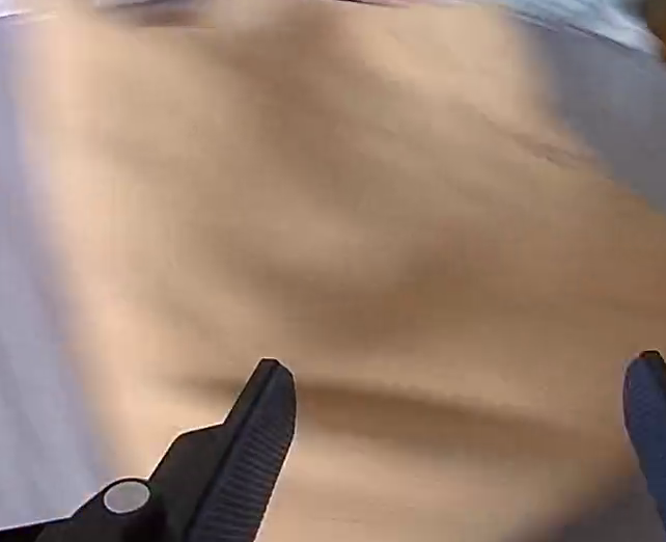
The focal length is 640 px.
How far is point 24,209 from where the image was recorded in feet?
0.672

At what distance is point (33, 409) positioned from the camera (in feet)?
0.550

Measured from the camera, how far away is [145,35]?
0.869ft

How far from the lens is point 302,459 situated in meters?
0.182

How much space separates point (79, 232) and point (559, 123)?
0.952 feet

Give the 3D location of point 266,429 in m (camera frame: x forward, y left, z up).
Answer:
(0.104, 0.012, -0.026)

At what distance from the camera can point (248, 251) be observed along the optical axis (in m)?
0.223

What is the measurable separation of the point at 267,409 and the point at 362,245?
14.4 centimetres

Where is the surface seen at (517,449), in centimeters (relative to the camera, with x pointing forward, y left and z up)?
(20.8, -6.1, -6.3)

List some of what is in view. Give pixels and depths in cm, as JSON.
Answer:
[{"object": "tan garment", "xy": [352, 288], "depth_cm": 23.0}]

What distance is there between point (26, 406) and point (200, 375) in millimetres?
54

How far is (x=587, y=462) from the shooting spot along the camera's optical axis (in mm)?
214

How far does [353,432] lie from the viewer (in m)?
0.194

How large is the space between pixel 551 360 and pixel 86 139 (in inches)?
7.79

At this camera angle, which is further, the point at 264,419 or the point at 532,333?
the point at 532,333

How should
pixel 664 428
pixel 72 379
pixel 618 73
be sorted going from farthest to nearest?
1. pixel 618 73
2. pixel 72 379
3. pixel 664 428

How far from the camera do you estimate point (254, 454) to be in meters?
0.099

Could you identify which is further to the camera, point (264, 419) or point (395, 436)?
point (395, 436)
